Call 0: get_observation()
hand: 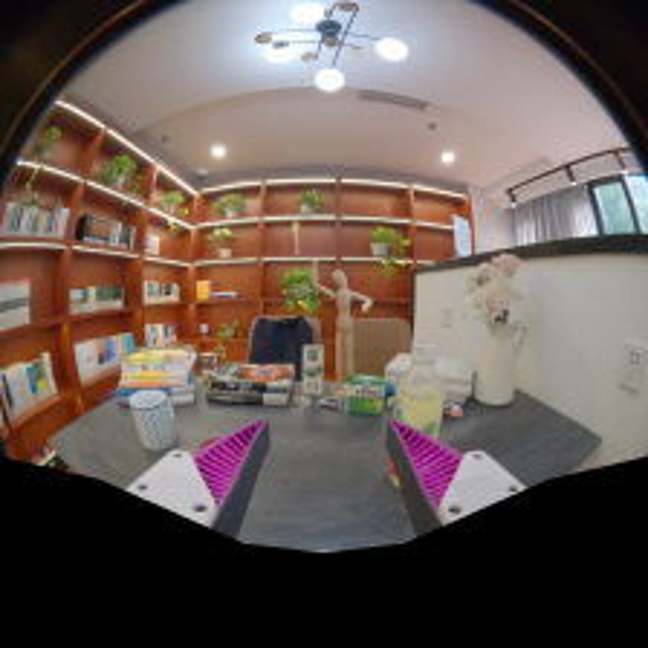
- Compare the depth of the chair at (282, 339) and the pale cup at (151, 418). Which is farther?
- Of the chair at (282, 339) and the pale cup at (151, 418), the one sitting further away is the chair.
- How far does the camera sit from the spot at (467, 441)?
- The distance from the camera to the spot at (467, 441) comes out to 395mm.
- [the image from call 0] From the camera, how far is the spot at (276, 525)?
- The spot at (276, 525) appears at a camera distance of 230mm.
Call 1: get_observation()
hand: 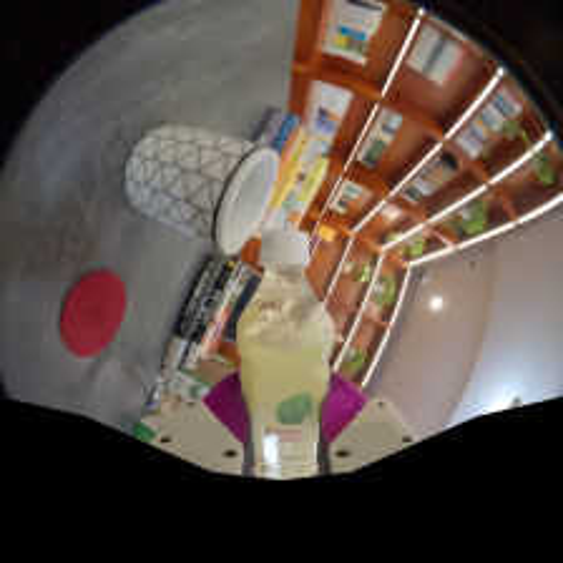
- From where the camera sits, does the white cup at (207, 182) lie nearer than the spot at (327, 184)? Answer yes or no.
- yes
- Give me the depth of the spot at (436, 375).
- The distance from the camera to the spot at (436, 375) comes out to 1450mm.
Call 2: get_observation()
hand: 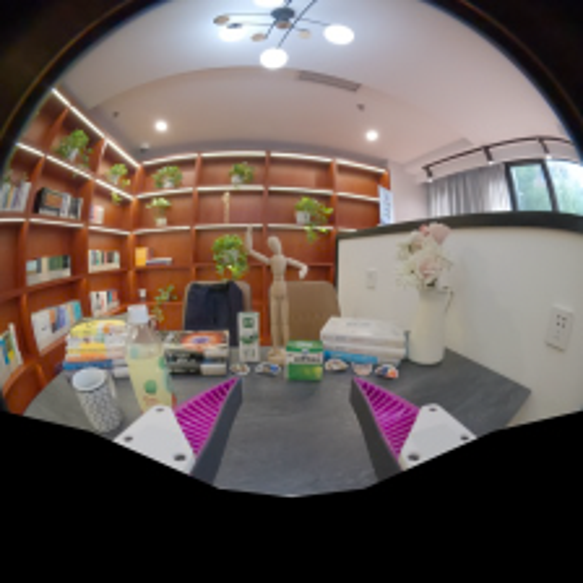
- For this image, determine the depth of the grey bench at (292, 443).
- The estimated depth of the grey bench at (292, 443) from the camera is 295mm.
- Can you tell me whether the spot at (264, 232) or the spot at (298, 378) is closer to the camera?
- The spot at (264, 232) and the spot at (298, 378) differ in depth, and the closer of them is the spot at (298, 378).
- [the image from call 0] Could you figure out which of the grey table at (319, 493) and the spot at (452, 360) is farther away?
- Between the grey table at (319, 493) and the spot at (452, 360), the object deeper in the scene is the spot at (452, 360).
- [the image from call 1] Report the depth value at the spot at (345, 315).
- From where the picture was taken, the spot at (345, 315) is about 2451mm away.
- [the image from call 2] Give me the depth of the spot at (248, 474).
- The z-distance from the camera to the spot at (248, 474) is 224mm.
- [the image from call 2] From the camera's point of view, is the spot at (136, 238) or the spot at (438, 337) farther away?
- Checking the spot at (438, 337) against the spot at (136, 238), the farther from the camera turns out to be the spot at (136, 238).
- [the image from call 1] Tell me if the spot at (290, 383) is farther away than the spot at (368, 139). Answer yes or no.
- no
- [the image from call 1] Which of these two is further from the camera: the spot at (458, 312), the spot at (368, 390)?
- When the spot at (458, 312) and the spot at (368, 390) are compared by camera distance, the farther is the spot at (368, 390).
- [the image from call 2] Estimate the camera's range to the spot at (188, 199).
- The spot at (188, 199) lies at roughly 2269mm from the camera.
